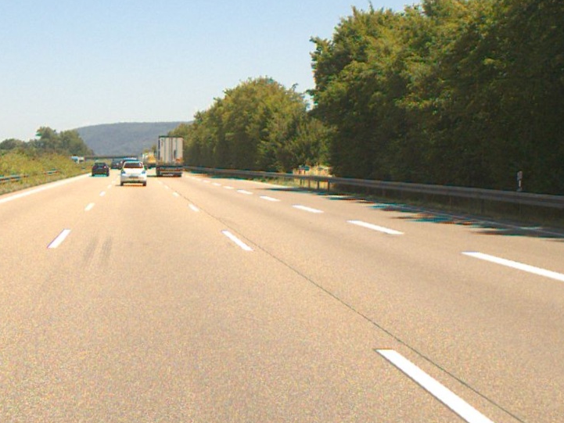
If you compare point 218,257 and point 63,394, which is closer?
point 63,394

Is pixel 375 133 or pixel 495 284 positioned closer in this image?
pixel 495 284

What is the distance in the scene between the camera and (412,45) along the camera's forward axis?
179 ft

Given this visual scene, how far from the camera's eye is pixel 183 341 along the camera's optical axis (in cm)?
1085

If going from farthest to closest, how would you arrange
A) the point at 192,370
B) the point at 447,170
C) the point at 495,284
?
the point at 447,170 → the point at 495,284 → the point at 192,370

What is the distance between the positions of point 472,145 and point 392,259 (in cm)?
3004

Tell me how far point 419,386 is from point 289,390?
917 mm

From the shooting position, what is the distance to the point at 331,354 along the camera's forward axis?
10.4 m

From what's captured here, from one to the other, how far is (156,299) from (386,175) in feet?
161

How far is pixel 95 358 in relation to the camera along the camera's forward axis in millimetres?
9822

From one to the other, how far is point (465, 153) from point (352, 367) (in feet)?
134

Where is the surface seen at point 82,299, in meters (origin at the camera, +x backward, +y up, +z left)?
(-14.12, -0.94, 2.24)

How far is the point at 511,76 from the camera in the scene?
1575 inches

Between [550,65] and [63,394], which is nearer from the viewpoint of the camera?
[63,394]

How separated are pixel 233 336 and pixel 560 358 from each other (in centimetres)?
277

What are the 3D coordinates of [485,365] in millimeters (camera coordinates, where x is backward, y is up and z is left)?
(-10016, -1128, -1557)

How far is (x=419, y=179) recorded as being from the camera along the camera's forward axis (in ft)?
194

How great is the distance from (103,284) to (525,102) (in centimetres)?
2843

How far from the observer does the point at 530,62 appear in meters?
38.8

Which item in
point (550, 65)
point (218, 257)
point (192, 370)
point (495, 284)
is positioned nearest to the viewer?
point (192, 370)

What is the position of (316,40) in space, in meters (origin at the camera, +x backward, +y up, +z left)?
(-74.46, 9.58, -1.98)

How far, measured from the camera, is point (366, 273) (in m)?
18.1

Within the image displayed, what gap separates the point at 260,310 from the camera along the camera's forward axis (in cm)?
1341
